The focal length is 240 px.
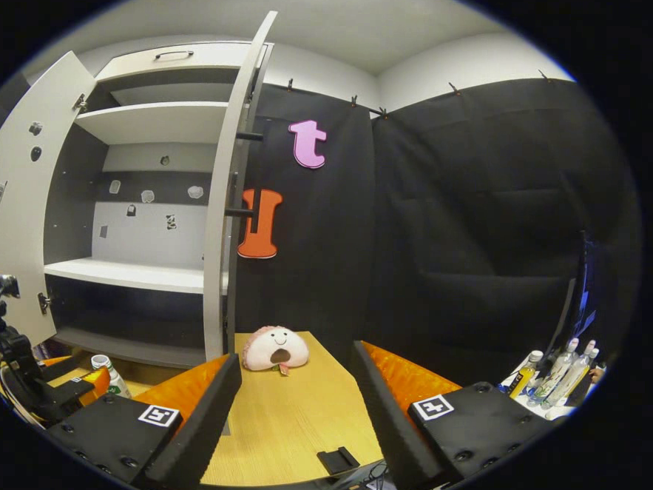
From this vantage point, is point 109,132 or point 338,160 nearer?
point 109,132

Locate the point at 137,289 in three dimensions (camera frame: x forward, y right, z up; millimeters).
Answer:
(548, -583, -159)

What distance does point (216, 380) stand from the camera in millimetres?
97

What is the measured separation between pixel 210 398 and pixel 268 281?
2.961 ft

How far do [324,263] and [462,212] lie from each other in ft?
2.170

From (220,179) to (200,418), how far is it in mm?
208

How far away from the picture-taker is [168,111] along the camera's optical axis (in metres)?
0.390

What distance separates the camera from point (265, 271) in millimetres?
945

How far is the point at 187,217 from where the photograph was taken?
636mm

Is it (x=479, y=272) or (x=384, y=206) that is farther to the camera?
(x=384, y=206)

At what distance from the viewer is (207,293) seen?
0.194 metres

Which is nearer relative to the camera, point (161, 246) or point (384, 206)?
point (161, 246)

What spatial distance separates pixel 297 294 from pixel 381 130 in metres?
1.106

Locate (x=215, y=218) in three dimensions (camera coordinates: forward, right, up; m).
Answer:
(0.194, -0.099, 0.028)

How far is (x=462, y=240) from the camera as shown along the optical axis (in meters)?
0.858

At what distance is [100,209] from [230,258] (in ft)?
1.868

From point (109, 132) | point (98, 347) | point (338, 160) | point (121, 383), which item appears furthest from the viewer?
point (338, 160)

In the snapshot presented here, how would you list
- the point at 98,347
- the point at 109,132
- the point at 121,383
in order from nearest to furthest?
the point at 121,383
the point at 98,347
the point at 109,132

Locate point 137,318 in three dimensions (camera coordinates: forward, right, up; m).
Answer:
(0.506, -0.558, -0.255)

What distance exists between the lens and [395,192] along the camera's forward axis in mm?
1149

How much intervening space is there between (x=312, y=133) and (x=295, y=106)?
0.196m

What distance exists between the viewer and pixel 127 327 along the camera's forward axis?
0.435 meters

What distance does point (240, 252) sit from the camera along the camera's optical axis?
89.1cm
